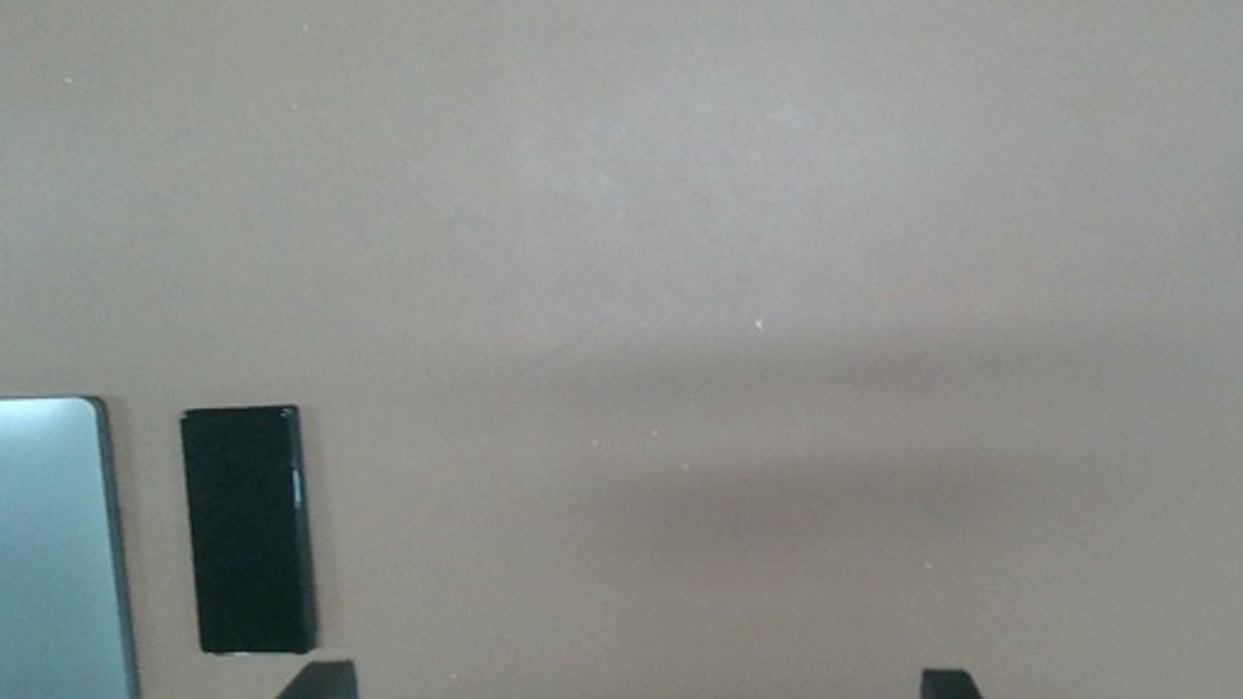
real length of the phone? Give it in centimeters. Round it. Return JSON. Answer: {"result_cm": 15}
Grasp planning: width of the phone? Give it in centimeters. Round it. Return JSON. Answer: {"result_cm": 7}
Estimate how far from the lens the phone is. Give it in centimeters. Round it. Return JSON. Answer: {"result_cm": 59}
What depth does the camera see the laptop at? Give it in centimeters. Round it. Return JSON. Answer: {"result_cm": 59}
